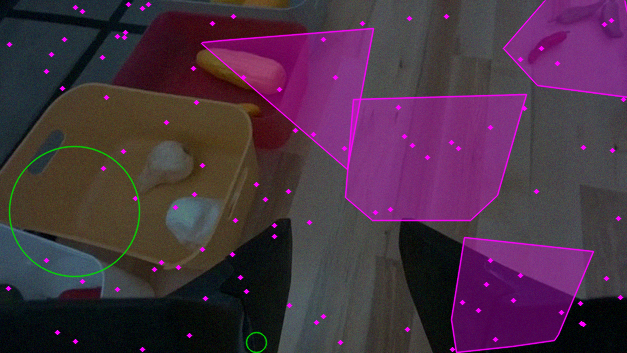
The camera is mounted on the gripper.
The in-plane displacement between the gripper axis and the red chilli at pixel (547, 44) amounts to 25.7 cm to the right and 7.8 cm up.
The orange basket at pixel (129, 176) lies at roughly 34.3 cm from the camera.
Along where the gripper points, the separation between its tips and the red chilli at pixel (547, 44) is 30.1 cm.
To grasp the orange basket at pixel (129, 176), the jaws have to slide left.
